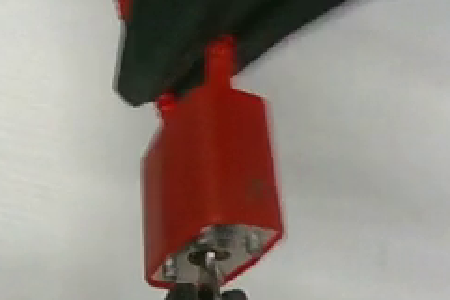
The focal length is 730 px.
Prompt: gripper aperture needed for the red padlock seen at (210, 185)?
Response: 0.027 metres

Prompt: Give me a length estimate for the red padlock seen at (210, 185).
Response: 0.040 metres

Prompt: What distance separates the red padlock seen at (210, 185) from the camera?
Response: 0.137 metres

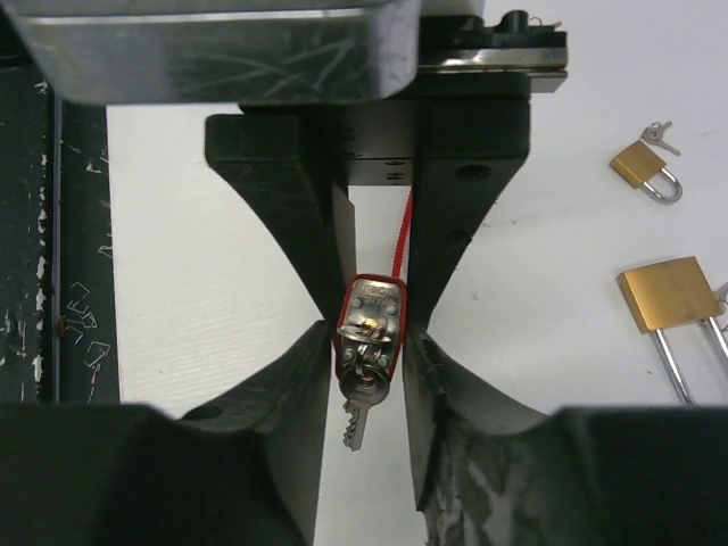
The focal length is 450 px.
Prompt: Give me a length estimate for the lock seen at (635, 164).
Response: 0.058 metres

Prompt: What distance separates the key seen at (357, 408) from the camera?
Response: 0.141 metres

